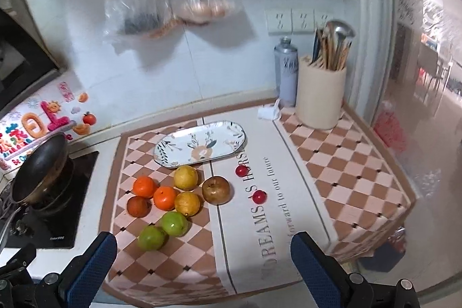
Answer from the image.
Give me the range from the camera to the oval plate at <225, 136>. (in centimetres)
62.8
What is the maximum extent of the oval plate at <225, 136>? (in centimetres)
28.2
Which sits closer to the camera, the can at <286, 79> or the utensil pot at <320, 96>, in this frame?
utensil pot
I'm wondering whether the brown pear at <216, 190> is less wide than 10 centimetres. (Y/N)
Y
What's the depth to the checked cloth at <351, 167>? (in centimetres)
46.6
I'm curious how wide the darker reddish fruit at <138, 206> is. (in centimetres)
6.2
